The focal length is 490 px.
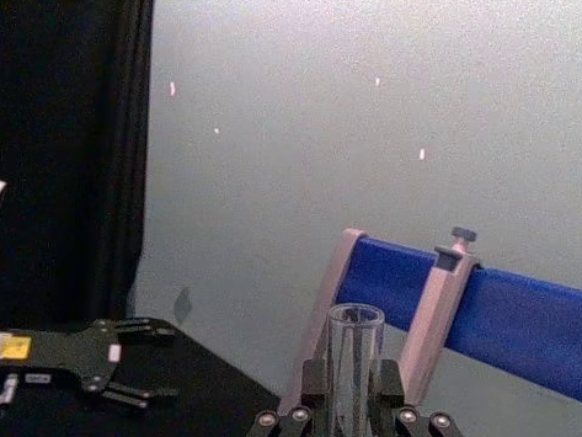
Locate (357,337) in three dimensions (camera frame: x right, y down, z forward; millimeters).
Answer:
(19, 35, 140)

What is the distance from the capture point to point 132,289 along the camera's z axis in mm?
1107

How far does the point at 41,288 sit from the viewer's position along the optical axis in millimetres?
1031

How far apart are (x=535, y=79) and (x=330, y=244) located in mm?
317

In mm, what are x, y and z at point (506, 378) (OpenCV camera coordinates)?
(207, 154, 449)

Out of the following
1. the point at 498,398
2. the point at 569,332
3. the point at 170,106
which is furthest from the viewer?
the point at 170,106

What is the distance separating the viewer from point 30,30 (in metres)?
0.95

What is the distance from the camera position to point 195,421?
614 mm

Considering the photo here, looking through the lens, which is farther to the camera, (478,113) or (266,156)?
(266,156)

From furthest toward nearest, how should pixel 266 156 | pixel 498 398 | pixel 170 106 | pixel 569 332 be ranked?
1. pixel 170 106
2. pixel 266 156
3. pixel 498 398
4. pixel 569 332

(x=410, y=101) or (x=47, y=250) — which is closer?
(x=410, y=101)

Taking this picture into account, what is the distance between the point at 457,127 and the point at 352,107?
0.16m

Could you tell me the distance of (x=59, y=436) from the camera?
0.56 metres

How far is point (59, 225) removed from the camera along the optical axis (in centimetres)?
103.3

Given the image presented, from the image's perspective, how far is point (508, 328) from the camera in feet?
1.08

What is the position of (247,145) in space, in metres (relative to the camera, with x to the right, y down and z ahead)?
(-0.068, -0.117, 0.792)

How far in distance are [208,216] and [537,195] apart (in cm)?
57.9

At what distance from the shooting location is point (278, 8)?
0.74m

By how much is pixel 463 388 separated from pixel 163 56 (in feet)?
2.85

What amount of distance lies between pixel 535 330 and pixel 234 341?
0.56m

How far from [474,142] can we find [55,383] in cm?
44.7

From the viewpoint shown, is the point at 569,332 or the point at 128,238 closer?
the point at 569,332

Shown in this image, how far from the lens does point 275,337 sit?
28.44 inches
